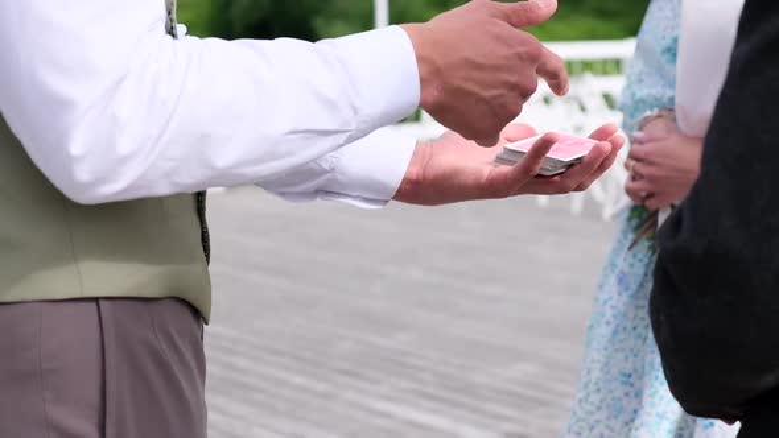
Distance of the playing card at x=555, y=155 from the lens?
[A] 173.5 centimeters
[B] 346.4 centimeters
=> A
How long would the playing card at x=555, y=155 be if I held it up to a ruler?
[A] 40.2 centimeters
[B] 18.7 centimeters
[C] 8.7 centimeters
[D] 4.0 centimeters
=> C
